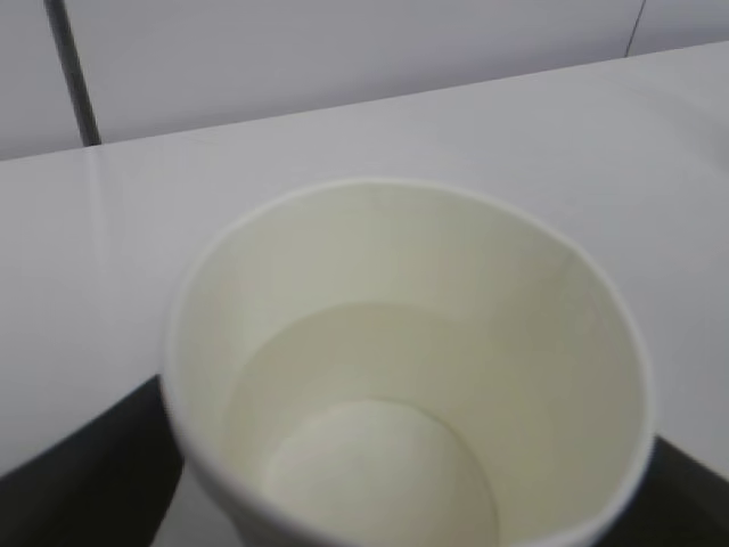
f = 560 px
Of the point at (x=574, y=222) and the point at (x=611, y=138), which has the smaller depth?
Answer: point at (x=574, y=222)
At what distance from the camera does the point at (x=475, y=488) appear in inches? No need to be exact. Leave out the unit.
Answer: 6
the point at (x=75, y=373) vs the point at (x=297, y=164), which is further away
Answer: point at (x=297, y=164)
